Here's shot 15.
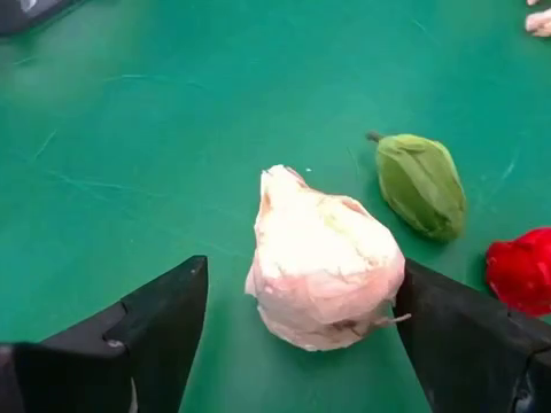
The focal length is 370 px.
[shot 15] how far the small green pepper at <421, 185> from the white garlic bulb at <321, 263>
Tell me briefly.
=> Around 54 mm, point to point.
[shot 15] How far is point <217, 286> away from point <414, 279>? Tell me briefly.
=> Roughly 62 mm.
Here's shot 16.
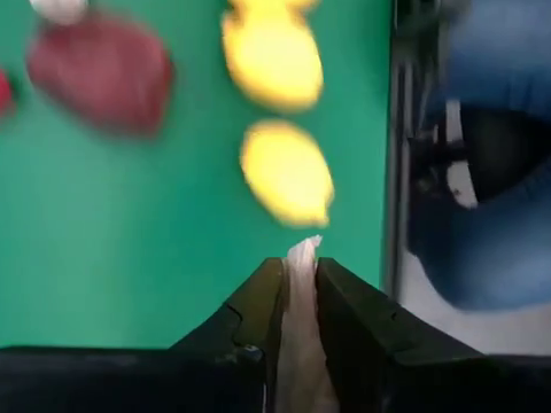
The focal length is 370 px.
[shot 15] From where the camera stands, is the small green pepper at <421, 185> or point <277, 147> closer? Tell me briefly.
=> Closer: the small green pepper at <421, 185>
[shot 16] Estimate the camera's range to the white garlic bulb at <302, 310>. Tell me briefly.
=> It's 90 mm away.
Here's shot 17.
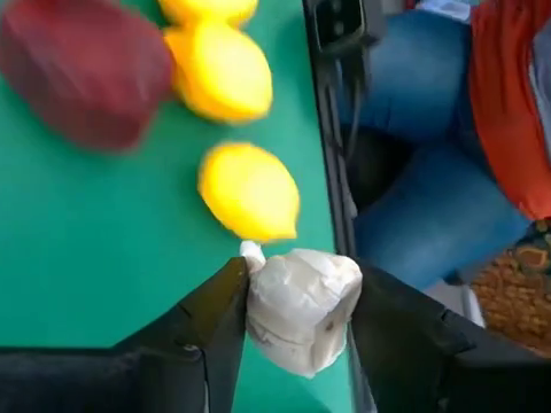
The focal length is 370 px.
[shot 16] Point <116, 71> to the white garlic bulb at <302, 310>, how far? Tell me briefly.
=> Just about 156 mm.
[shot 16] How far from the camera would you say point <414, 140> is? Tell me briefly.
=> It's roughly 303 mm from the lens.
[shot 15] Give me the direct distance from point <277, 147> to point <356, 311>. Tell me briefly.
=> Somewhere around 82 mm.
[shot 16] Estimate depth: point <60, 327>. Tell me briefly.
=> Roughly 229 mm.
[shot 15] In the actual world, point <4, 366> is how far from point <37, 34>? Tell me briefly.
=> Somewhere around 213 mm.
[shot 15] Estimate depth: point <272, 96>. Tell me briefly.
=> Depth: 165 mm.
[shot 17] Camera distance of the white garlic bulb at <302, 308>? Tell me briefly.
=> I'd estimate 89 mm.
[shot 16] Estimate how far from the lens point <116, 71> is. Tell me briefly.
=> I'd estimate 181 mm.
